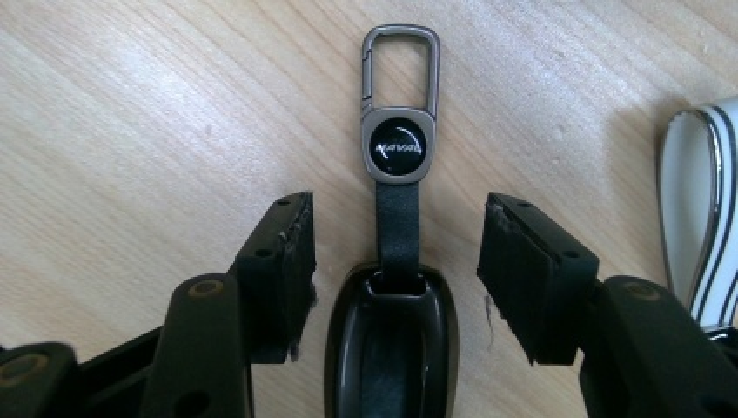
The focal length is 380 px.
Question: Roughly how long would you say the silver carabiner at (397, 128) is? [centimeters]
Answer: 4.3 cm

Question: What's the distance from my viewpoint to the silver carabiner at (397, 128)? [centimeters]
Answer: 10.2 cm

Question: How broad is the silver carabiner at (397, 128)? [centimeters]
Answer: 2.1 cm

